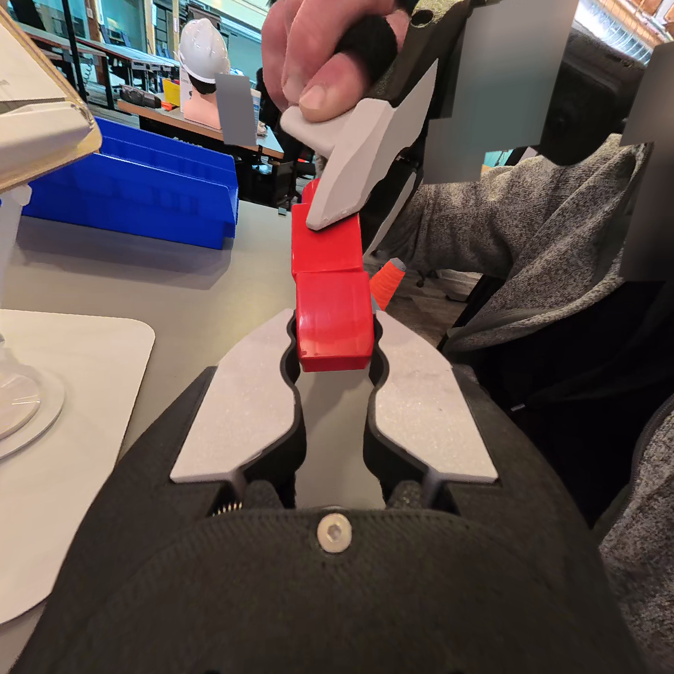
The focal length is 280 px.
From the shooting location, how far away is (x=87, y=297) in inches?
11.72

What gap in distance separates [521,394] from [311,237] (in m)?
0.341

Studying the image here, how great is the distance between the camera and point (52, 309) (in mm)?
273

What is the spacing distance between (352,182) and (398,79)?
0.137ft

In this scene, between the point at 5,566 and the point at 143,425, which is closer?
the point at 5,566

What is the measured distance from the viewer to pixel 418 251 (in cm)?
40.4

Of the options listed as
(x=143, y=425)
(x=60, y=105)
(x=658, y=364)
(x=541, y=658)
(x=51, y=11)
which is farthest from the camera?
(x=51, y=11)

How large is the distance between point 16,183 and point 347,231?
0.534 ft

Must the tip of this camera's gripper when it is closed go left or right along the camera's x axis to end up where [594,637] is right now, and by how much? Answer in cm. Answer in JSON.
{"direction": "right", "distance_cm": 3.8}

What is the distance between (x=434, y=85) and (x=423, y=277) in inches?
114.16

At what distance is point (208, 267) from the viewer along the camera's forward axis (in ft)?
1.351

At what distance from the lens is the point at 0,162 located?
119 mm

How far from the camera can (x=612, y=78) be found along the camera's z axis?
0.426ft

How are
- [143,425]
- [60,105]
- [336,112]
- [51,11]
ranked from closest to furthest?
[336,112] < [60,105] < [143,425] < [51,11]

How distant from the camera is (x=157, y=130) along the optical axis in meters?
1.443

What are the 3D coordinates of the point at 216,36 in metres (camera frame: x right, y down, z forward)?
(-0.521, -1.294, 1.217)

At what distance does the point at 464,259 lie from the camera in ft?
1.310

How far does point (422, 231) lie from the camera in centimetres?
38.4

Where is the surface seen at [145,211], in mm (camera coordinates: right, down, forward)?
(-268, -176, 396)

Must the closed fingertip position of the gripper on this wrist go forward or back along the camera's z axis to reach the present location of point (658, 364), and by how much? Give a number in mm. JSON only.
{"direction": "forward", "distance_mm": 107}

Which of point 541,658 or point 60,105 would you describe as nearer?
point 541,658

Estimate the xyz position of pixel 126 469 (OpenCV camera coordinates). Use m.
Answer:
(-0.047, 0.029, 0.063)

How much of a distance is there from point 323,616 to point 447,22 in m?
0.191

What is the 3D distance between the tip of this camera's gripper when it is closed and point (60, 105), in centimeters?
19.6

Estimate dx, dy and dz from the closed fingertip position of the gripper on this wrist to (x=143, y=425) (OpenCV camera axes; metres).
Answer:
(-0.148, 0.079, 0.074)

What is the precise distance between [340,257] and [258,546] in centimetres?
10.4

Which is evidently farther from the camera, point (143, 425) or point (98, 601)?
point (143, 425)
